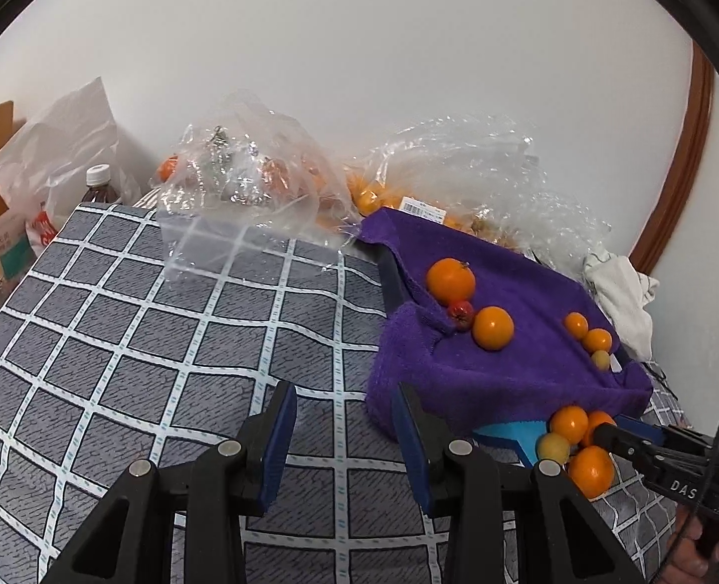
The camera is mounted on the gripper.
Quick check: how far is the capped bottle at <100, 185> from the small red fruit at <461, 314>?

38.6 cm

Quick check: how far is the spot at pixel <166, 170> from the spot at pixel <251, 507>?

35.3 cm

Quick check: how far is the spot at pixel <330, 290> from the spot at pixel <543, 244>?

36.9 cm

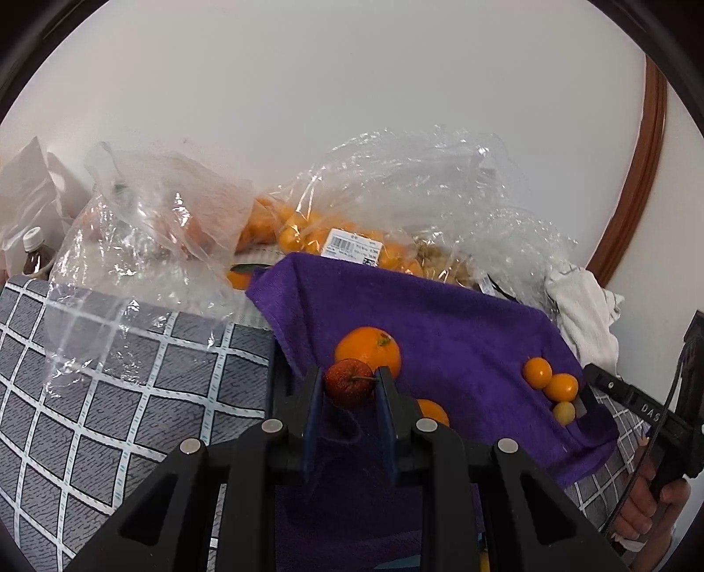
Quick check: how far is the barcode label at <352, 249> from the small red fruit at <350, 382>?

19.3 cm

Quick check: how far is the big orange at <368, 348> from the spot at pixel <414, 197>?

24.3 cm

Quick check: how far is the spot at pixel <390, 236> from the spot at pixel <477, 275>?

11.9 cm

